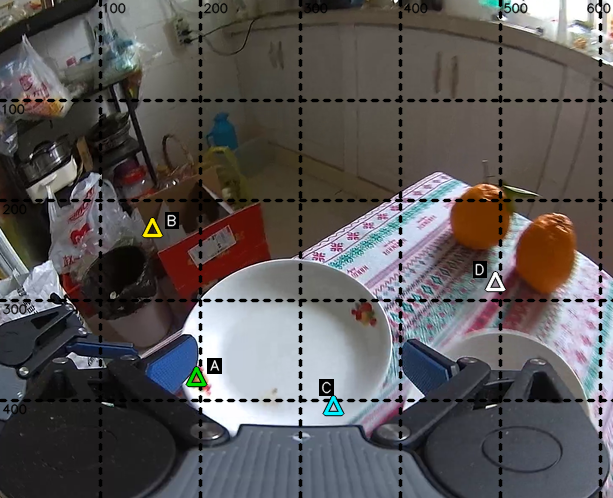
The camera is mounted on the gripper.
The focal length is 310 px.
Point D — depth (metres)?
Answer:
That's 0.321 metres.
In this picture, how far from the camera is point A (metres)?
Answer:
It's 0.239 metres away.
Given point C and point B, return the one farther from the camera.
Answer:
My answer is point B.
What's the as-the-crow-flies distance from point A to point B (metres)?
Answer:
Just about 0.898 metres.
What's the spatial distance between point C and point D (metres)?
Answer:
My estimate is 0.236 metres.
